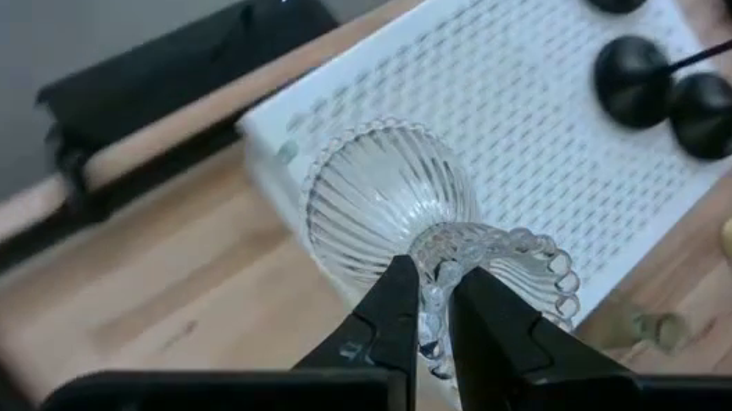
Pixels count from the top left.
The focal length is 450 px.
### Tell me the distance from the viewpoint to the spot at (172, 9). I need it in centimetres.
About 114.1 centimetres.

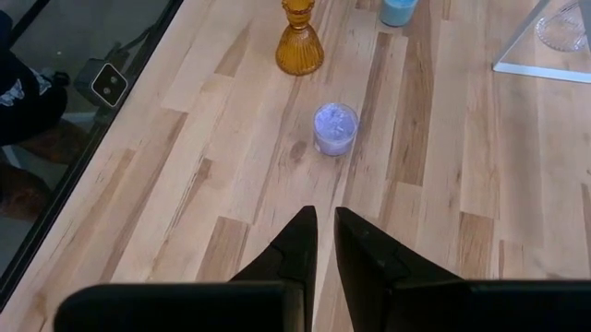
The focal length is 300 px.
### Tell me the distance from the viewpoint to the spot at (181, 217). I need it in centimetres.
About 34.4 centimetres.

